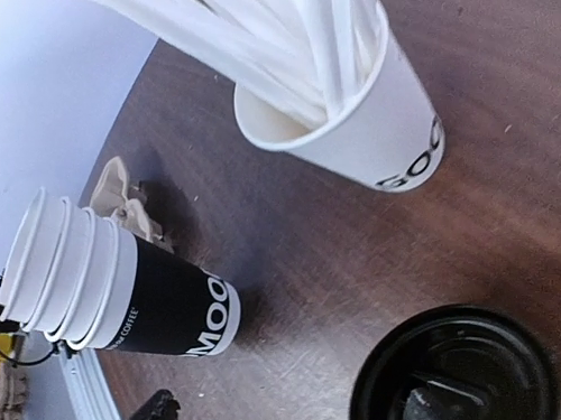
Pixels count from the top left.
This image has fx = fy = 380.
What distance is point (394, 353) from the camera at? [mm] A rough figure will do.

156 mm

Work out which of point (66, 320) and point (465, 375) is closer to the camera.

Point (465, 375)

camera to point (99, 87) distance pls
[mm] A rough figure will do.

637 mm

